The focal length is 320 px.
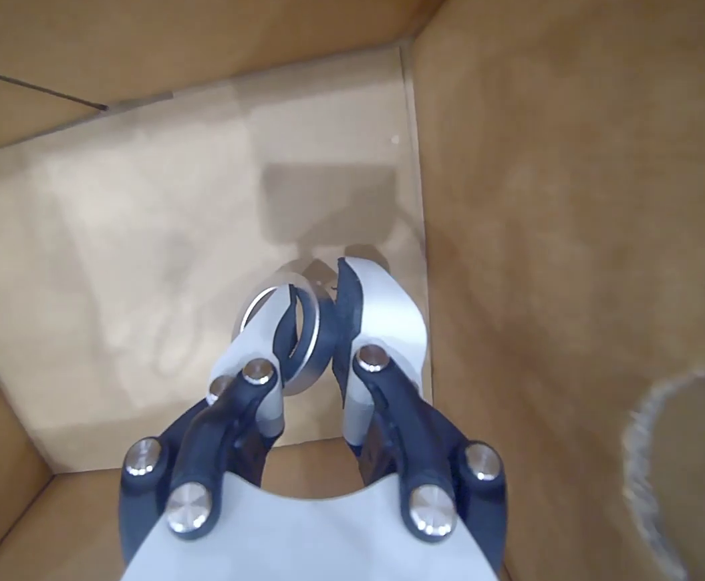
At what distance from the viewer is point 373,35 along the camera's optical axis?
0.129 m

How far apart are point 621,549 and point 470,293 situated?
0.289ft

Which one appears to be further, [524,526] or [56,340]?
[56,340]

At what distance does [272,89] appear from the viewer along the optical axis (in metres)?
0.146

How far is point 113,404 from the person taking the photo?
19.3cm

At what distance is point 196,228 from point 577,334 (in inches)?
6.59

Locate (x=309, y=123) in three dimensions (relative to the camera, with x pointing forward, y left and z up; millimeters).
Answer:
(153, 22, 82)

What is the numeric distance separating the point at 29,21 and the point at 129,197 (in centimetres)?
10.0

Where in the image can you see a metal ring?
(311, 344)

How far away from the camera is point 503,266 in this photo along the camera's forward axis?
0.106m

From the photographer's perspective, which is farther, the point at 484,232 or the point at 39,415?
the point at 39,415

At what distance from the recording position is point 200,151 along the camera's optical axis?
0.151m

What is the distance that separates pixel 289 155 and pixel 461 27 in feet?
0.297

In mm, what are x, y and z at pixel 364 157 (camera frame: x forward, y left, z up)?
(161, -5, 67)

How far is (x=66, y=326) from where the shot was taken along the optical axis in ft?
0.569

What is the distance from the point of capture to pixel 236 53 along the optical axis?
0.387 ft

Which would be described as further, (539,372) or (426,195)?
(426,195)

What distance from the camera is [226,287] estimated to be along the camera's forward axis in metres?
0.175
